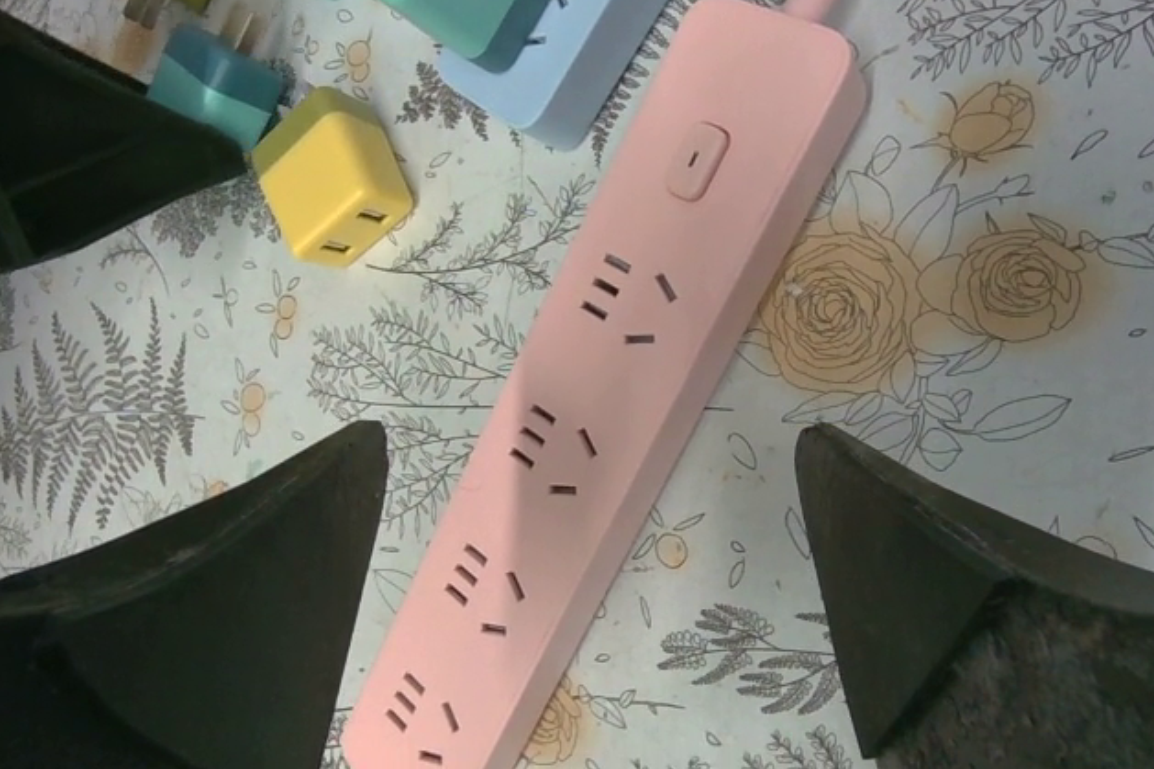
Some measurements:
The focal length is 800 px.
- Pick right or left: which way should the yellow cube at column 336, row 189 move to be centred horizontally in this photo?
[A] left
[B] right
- [B] right
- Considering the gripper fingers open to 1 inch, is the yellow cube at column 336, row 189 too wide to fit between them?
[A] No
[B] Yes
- [B] Yes
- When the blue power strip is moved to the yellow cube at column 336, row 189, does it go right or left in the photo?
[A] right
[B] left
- [B] left
